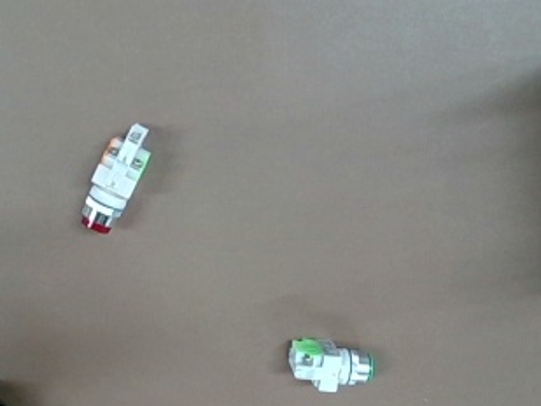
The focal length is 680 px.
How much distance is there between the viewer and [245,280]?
53.8 cm

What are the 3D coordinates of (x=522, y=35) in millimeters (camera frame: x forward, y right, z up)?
(529, 186, 123)

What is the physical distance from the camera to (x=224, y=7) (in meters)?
0.501

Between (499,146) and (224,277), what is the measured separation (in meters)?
0.235

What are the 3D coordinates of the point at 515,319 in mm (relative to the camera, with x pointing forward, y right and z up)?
(568, 200, -96)

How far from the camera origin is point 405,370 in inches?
22.26

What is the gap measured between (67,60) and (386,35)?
0.770 ft

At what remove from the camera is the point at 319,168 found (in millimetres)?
529

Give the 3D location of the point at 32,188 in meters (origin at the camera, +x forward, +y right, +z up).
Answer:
(0.507, -0.182, 0.011)

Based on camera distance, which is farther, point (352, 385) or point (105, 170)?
point (352, 385)

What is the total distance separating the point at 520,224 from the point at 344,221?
0.465ft

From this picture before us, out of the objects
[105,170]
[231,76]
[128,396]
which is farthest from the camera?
[128,396]

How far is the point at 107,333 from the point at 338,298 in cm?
18.8

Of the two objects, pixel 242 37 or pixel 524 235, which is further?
pixel 524 235

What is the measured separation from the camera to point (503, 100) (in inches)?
21.10

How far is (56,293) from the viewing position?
523 mm

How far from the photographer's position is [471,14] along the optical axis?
0.522 meters

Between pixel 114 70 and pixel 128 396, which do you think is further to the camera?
pixel 128 396

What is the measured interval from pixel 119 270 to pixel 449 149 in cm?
27.1

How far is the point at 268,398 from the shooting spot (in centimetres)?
55.7

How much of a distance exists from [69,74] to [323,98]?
0.189 m

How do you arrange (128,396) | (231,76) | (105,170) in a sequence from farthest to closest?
1. (128,396)
2. (231,76)
3. (105,170)

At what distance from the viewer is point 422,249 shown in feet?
1.801
